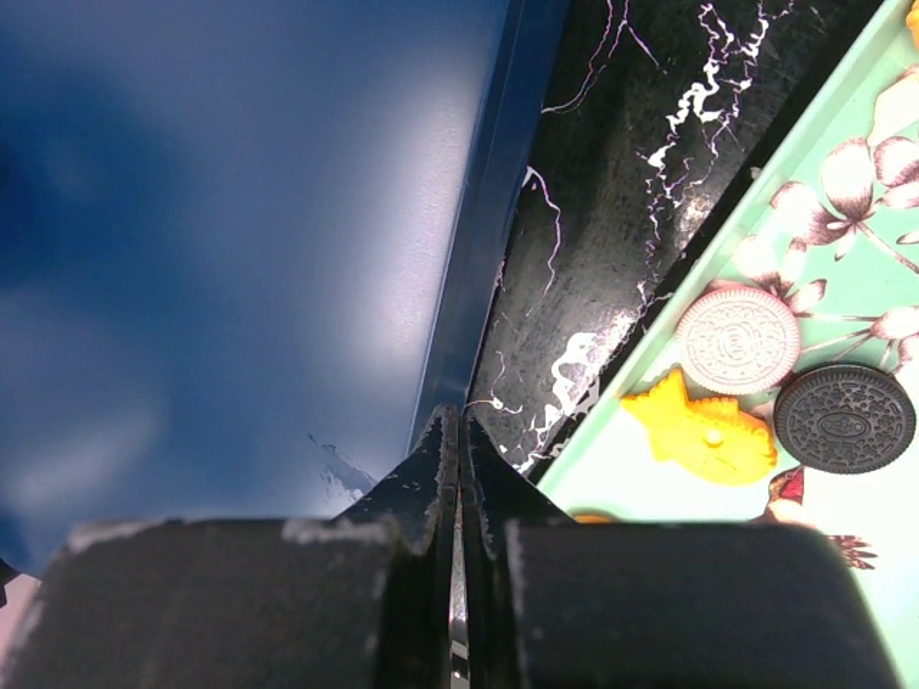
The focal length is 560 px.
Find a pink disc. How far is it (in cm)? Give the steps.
Position in the image: (738, 336)
Edges: (729, 288), (749, 392)
Size in the image = √((749 - 729)² + (392 - 288)²) = 106 px
Physical size ≈ 4.3 cm
Depth = focal length × physical size / size in the image = 560 × 4.3 / 106 = 22.7 cm
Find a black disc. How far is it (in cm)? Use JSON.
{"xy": [843, 416], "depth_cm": 20.9}
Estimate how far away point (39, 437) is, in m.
0.256
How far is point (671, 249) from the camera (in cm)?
22.9
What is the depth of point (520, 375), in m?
0.270
